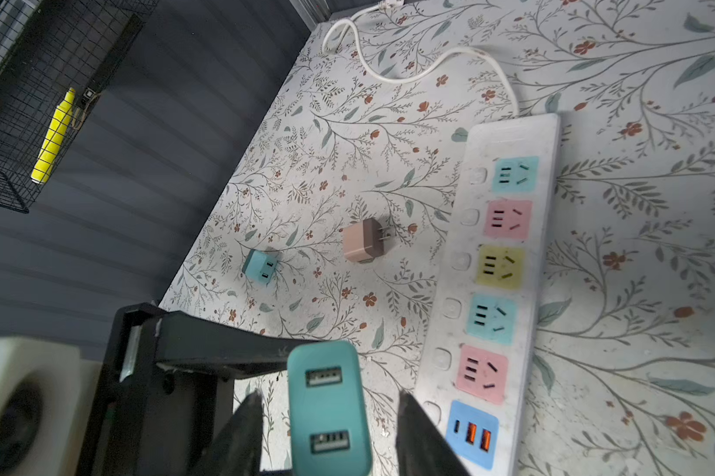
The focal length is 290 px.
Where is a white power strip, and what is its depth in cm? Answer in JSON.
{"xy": [482, 325], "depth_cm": 24.2}
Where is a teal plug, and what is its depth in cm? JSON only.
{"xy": [328, 421], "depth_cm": 9.7}
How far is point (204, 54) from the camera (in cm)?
58.5
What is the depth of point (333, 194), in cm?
44.9
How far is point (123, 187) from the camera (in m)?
0.570
